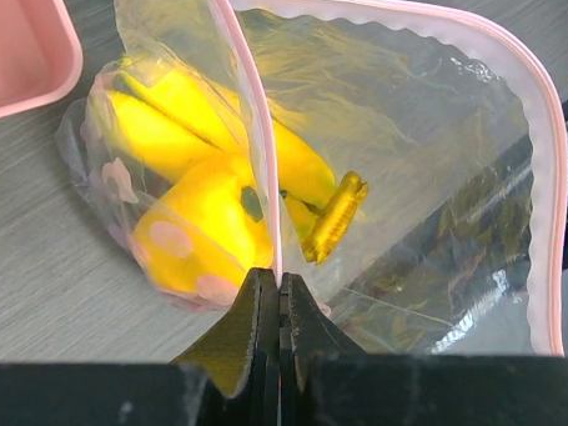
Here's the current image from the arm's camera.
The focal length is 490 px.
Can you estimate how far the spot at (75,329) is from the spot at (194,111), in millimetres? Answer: around 219 mm
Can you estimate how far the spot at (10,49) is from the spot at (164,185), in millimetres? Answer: around 179 mm
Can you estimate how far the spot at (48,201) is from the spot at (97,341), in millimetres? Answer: around 118 mm
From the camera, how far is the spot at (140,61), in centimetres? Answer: around 26.0 cm
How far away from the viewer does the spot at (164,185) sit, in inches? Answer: around 10.5 in
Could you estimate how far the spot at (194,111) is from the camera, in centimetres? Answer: around 26.9 cm
